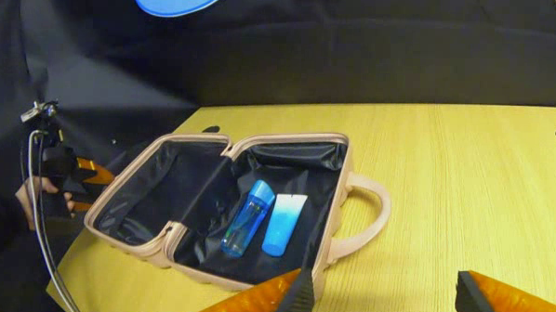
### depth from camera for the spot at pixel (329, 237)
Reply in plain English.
About 13.9 inches from the camera.

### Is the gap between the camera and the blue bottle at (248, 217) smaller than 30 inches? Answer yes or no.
Yes.

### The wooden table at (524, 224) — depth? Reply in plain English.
The camera is 12.6 inches from the wooden table at (524, 224).

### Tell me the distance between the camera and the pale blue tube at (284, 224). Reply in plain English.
The pale blue tube at (284, 224) sits about 18.1 inches away.

